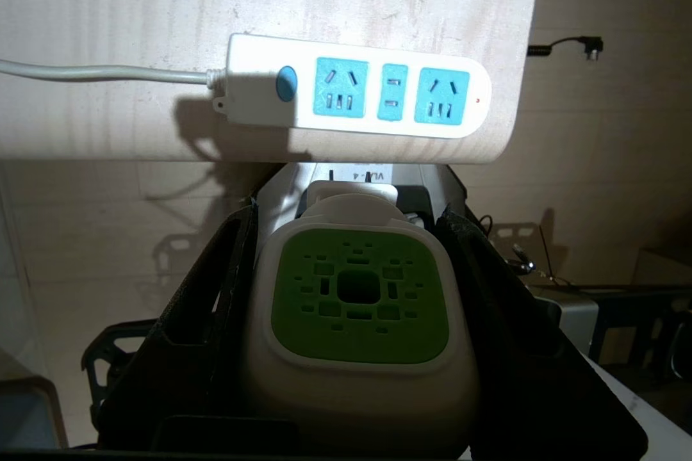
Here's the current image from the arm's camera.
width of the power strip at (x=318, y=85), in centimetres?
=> 5.1 cm.
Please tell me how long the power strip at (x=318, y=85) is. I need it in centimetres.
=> 17.0 cm.
